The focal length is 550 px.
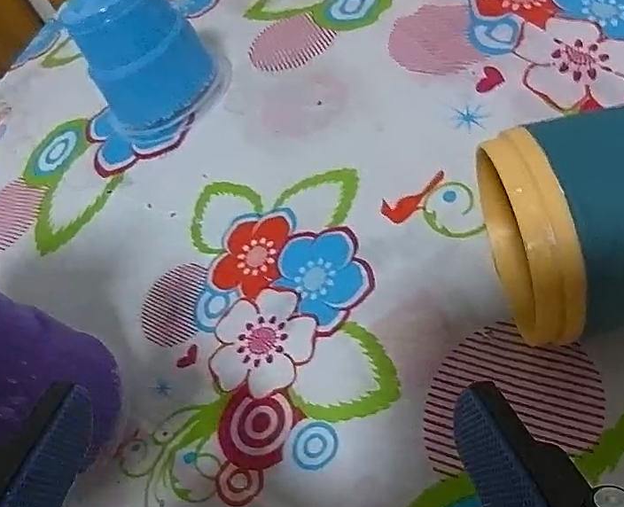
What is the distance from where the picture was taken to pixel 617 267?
0.125m

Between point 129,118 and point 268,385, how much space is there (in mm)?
176

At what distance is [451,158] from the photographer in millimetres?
220

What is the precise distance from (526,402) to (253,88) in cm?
21.2

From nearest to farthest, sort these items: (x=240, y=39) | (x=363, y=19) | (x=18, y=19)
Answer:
(x=363, y=19)
(x=240, y=39)
(x=18, y=19)

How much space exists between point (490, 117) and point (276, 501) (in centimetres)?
17.7

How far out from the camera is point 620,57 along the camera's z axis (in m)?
0.223

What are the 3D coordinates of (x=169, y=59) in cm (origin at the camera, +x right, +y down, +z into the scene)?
(-7.2, -10.0, 26.3)

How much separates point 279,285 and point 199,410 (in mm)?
57

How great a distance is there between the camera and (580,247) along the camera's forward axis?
0.411 feet

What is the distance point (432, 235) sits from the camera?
20.3cm

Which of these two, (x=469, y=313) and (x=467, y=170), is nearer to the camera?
(x=469, y=313)

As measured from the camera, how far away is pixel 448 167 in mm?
218

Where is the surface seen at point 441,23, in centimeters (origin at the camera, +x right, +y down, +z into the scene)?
(7.2, -12.3, 27.2)

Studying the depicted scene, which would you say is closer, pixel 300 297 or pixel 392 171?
pixel 300 297

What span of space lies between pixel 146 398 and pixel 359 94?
0.170 m

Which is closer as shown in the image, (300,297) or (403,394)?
(403,394)

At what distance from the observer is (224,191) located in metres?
0.249

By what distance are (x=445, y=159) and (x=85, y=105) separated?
24.7cm

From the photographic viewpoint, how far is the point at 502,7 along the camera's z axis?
267 mm

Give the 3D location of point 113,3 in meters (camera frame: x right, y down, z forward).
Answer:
(-0.095, -0.122, 0.233)

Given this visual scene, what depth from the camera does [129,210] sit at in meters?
0.263

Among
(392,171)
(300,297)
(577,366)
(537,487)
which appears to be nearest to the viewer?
(537,487)
